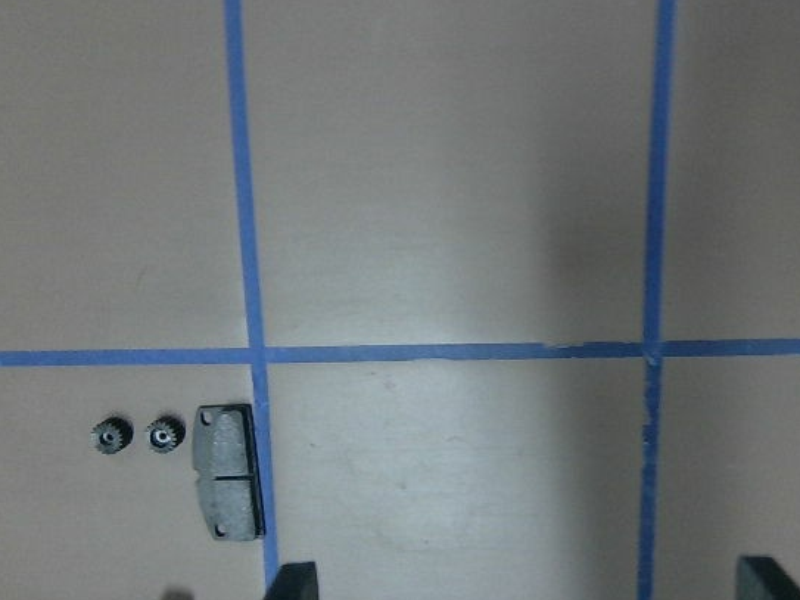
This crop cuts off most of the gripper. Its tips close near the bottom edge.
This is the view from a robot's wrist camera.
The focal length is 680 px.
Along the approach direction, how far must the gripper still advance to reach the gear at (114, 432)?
26.3 cm
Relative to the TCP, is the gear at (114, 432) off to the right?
no
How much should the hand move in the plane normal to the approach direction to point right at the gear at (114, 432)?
23.7 cm to the left, 3.8 cm down
